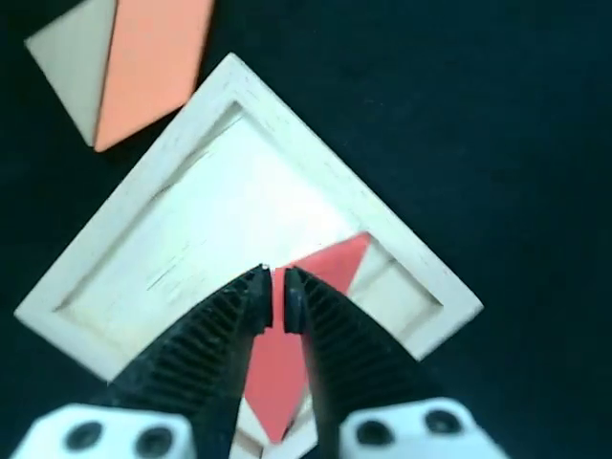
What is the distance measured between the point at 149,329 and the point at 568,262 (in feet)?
0.534

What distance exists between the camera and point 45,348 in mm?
167

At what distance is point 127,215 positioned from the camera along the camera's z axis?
0.496ft

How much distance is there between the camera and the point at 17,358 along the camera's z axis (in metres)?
0.169

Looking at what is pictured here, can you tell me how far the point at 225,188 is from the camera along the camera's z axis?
0.152 metres

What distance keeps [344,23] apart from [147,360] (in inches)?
4.53

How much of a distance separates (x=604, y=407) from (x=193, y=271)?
18.7cm

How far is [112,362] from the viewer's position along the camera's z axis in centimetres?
16.9

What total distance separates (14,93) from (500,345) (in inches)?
7.91

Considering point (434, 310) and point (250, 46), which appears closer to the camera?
point (250, 46)

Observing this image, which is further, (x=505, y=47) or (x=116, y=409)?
(x=505, y=47)

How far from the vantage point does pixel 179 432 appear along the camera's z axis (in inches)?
2.88

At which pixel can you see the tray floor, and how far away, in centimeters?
(192,220), 15.4 centimeters

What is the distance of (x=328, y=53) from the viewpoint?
5.63 inches

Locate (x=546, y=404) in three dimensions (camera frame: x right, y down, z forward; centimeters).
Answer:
(10.6, 7.8, 18.7)

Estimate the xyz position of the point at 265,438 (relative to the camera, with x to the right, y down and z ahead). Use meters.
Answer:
(-0.015, 0.090, 0.183)

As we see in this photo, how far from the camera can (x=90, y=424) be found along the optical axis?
75 millimetres

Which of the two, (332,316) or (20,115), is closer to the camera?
(332,316)
